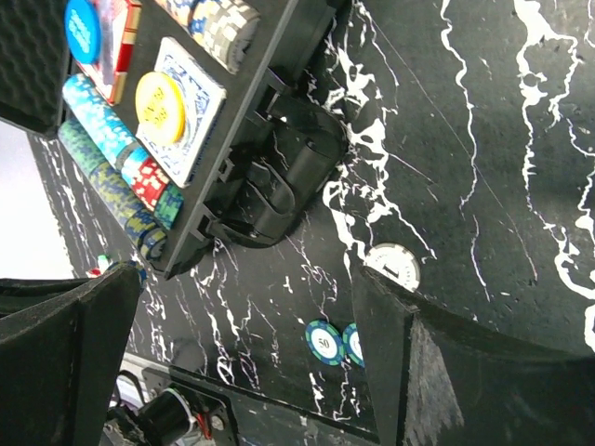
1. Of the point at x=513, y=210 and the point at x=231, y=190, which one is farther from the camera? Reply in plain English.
The point at x=231, y=190 is further away.
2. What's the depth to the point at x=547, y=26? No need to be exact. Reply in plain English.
The camera is 0.20 m from the point at x=547, y=26.
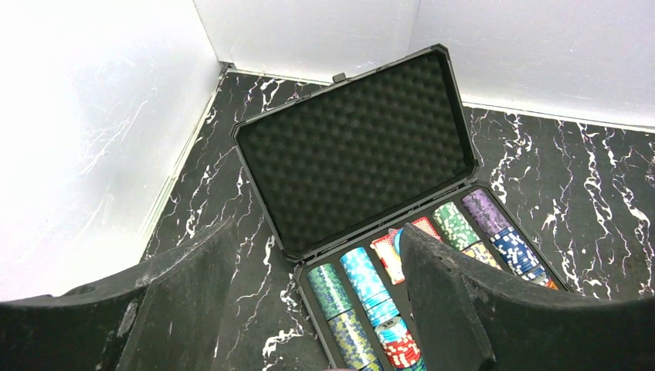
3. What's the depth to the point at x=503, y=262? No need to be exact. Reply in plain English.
The camera is 0.46 m from the point at x=503, y=262.
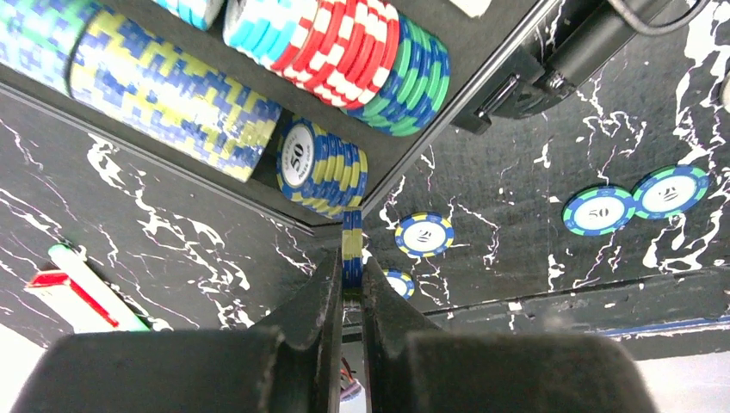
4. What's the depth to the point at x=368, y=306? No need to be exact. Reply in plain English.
The camera is 0.09 m from the point at x=368, y=306.
